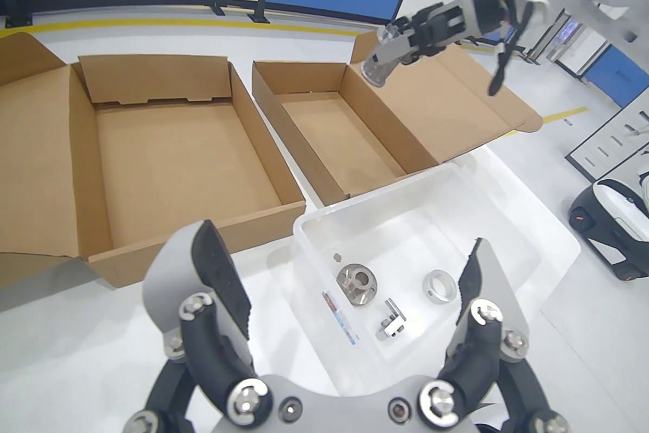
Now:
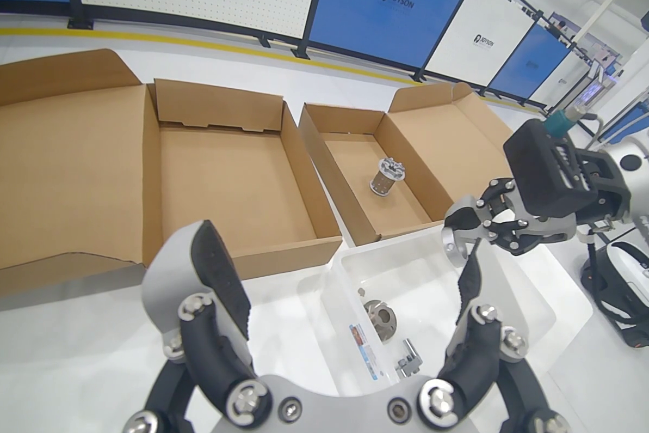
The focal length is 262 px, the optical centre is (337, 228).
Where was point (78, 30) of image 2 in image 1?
[16, 28]
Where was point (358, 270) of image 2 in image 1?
[328, 232]
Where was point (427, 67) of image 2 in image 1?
[396, 17]
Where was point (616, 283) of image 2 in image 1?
[604, 220]
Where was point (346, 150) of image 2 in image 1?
[308, 110]
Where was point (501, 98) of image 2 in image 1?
[478, 45]
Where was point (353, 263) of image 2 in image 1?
[322, 225]
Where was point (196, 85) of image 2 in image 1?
[125, 56]
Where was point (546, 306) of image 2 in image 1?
[530, 247]
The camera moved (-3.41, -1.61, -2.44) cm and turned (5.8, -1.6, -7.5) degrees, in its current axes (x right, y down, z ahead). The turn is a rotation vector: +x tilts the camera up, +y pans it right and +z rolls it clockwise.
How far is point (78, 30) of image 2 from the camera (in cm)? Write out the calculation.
Same point in image 1: (16, 28)
Lens distortion: too large to triangulate
Depth ≈ 111.1 cm
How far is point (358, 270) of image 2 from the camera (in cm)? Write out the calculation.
Same point in image 1: (328, 232)
Lens distortion: small
Without the rotation = (328, 232) rotated by (-5.8, 1.6, 7.5) degrees = (333, 258)
Parallax in x = 333 − 358 = -25 px
Pixels from centre = 333 − 337 = -4 px
Depth = (focal length × move right − pixels from centre × move ahead) ÷ parallax = (262 × (-3.41) − (-4) × (-2.44)) ÷ (-25) = (-893.42 − 9.76) ÷ (-25) = -903.18 ÷ (-25) = 36.1 cm
